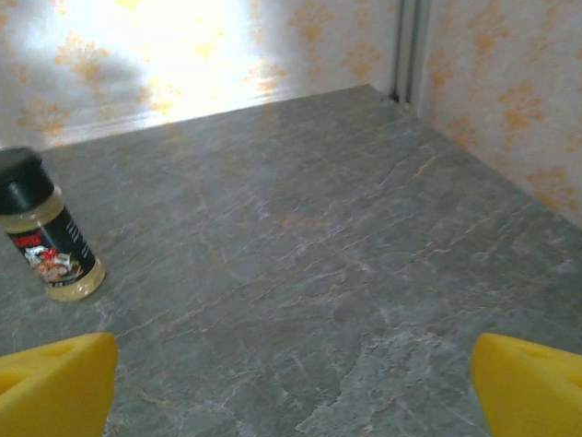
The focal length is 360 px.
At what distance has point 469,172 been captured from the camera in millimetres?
338

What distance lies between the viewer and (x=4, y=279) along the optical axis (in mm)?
282

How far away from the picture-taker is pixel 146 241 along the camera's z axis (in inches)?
11.95

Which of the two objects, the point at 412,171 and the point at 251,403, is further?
the point at 412,171

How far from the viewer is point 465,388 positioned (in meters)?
0.187

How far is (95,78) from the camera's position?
442mm

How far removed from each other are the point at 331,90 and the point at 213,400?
456 millimetres

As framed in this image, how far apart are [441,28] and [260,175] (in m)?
0.311

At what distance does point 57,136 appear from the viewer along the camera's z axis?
0.470 metres

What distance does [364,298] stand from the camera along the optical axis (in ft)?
0.779

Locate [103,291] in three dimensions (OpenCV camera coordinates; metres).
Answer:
(-0.137, 0.053, 0.263)

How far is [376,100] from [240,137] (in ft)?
0.646

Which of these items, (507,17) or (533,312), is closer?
(533,312)

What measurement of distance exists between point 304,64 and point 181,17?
0.168 m

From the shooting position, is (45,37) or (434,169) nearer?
(434,169)

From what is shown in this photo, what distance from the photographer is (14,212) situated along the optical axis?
21.0cm

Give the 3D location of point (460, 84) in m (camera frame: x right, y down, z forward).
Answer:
(0.213, -0.168, 0.444)
